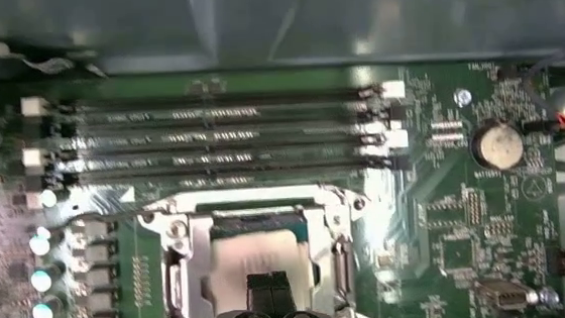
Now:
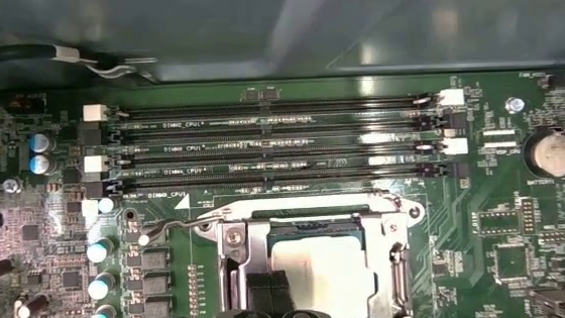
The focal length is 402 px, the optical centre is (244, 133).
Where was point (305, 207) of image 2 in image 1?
[248, 199]
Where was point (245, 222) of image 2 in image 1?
[189, 215]
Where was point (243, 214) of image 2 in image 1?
[187, 207]
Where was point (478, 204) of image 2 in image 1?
[425, 196]
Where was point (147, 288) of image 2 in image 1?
[91, 279]
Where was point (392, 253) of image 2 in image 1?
[335, 245]
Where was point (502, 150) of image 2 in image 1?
[450, 143]
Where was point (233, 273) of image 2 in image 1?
[174, 264]
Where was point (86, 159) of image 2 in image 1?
[25, 152]
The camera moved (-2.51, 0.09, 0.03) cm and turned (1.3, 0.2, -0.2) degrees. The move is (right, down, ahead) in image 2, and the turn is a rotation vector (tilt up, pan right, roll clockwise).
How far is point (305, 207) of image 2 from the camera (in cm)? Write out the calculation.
In image 1: (248, 199)
Lens distortion: small
Without the rotation = (248, 199) rotated by (-1.3, -0.2, 0.2) degrees = (246, 208)
Parallax in x = 246 - 305 = -59 px
Pixels from centre = 246 - 244 = 2 px
Depth = (focal length · move right - pixels from centre · move ahead) / parallax = (402 · (-2.51) - 2 · 0.03) / (-59) = (-1009.02 - 0.06) / (-59) = -1009.08 / (-59) = 17.1 cm
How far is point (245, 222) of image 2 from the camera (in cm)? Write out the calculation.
In image 1: (189, 215)
Lens distortion: small
Without the rotation = (189, 215) rotated by (-1.3, -0.2, 0.2) degrees = (187, 224)
Parallax in x = 187 - 245 = -58 px
Pixels from centre = 187 - 244 = -57 px
Depth = (focal length · move right - pixels from centre · move ahead) / parallax = (402 · (-2.51) - (-57) · 0.03) / (-58) = (-1009.02 - (-1.71)) / (-58) = -1007.31 / (-58) = 17.4 cm
